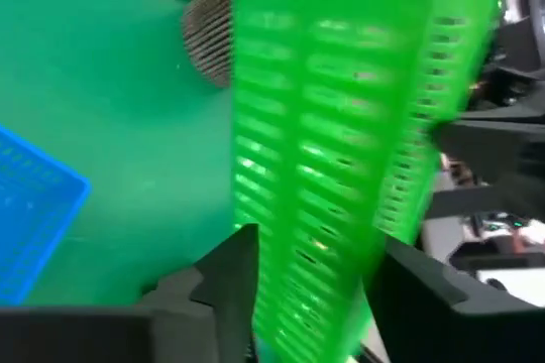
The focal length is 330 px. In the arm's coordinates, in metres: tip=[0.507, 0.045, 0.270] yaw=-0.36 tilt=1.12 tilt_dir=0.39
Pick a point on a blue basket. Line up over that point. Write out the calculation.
Blue basket: at (16, 192)
Where the gripper would land: (30, 265)
Offset right in the image ~ -0.003 m
Offset up in the image ~ 0.059 m
Image right, in the arm's axes = (cos(yaw), sin(yaw)) = (cos(-0.36), sin(-0.36)) = (0.936, -0.352)
Image up, in the arm's axes = (-sin(yaw), cos(yaw)) = (0.352, 0.936)
Move = offset right * image right + offset up * image up = -0.003 * (0.936, -0.352) + 0.059 * (0.352, 0.936) = (0.018, 0.056) m
New position = tip + move = (0.507, 0.045) + (0.018, 0.056) = (0.525, 0.101) m
Distance to move = sqrt(0.018**2 + 0.056**2) = 0.059 m
Lined up already (within 0.02 m)? 0.059 >= 0.02, so no
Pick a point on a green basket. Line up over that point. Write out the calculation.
Green basket: at (355, 69)
Where the gripper would land: (30, 265)
Offset right in the image ~ -0.036 m (measured parallel to the ground, though from here the point appears right of the landing spot)
Offset up in the image ~ 0.031 m
Image right, in the arm's axes = (cos(yaw), sin(yaw)) = (cos(-0.36), sin(-0.36)) = (0.936, -0.352)
Image up, in the arm's axes = (-sin(yaw), cos(yaw)) = (0.352, 0.936)
Move = offset right * image right + offset up * image up = -0.036 * (0.936, -0.352) + 0.031 * (0.352, 0.936) = (-0.023, 0.042) m
New position = tip + move = (0.507, 0.045) + (-0.023, 0.042) = (0.484, 0.087) m
Distance to move = sqrt((-0.023)**2 + 0.042**2) = 0.048 m
Lined up already (within 0.02 m)? 0.048 >= 0.02, so no
